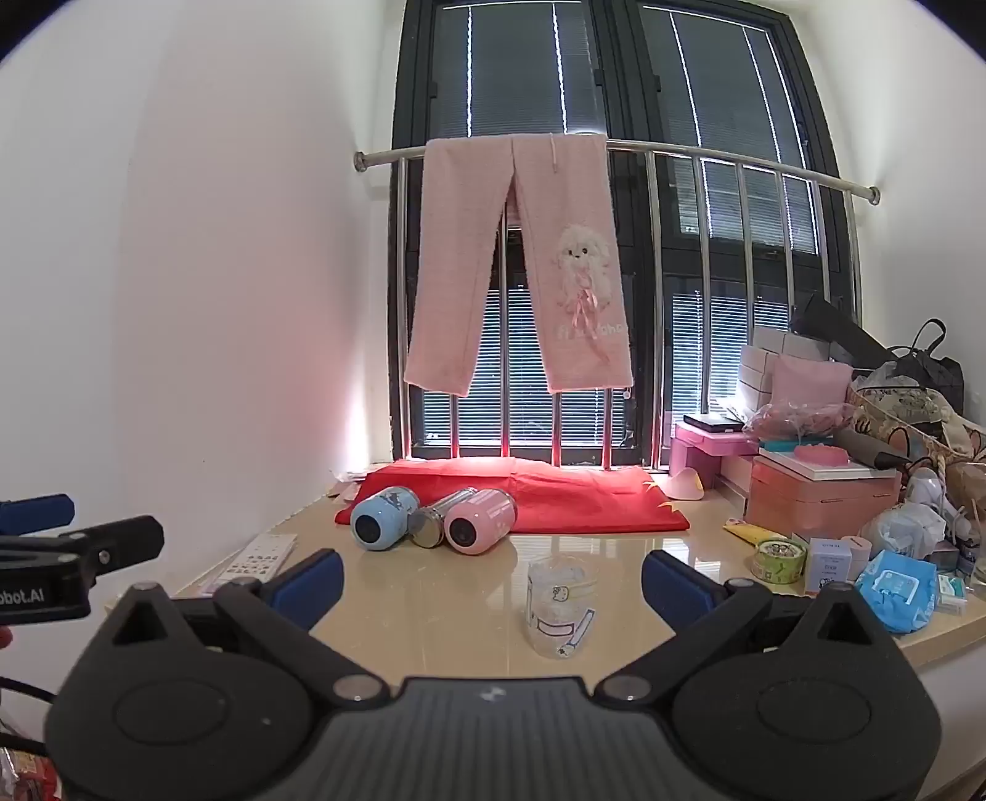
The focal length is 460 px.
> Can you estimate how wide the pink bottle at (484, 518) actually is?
Approximately 3.1 in.
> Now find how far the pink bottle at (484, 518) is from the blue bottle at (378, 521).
Approximately 6.4 in.
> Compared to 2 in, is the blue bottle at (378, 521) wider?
Yes.
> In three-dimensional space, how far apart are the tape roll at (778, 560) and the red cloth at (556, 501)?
Approximately 17.8 in.
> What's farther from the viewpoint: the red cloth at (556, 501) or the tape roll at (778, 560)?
The red cloth.
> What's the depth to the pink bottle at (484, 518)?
Approximately 26.0 in.
